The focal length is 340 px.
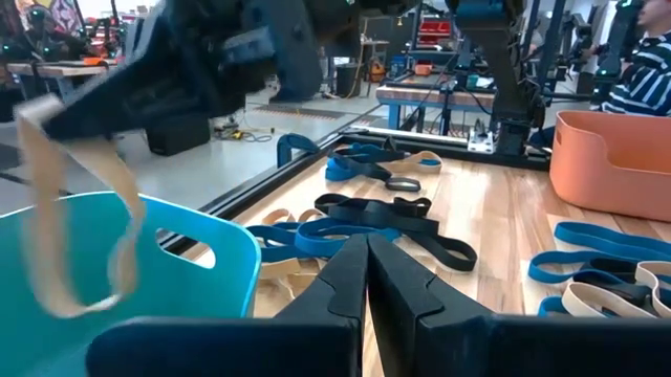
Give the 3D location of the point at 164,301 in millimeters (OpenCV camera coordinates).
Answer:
(-143, 91, 278)

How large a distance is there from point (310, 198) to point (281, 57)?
16.07 inches

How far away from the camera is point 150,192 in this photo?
107.75 inches

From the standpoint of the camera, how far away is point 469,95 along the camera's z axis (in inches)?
66.09

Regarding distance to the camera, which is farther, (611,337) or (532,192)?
(532,192)

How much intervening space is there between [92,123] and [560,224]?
0.508 m

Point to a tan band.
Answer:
[72, 209]

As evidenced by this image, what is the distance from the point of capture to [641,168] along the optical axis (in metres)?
0.591

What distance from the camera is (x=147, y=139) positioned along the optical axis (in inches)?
157.47

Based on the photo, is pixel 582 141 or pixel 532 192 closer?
pixel 582 141

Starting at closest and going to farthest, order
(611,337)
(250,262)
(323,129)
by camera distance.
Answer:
(611,337), (250,262), (323,129)

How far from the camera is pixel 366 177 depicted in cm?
62.1

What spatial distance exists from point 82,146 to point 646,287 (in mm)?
458

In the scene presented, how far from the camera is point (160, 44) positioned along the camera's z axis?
164 mm

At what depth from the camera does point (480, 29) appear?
1.476 feet

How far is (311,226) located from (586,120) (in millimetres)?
546

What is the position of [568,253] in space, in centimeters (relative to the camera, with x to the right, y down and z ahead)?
(26.5, 7.2, 38.5)

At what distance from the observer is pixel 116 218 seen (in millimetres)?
264
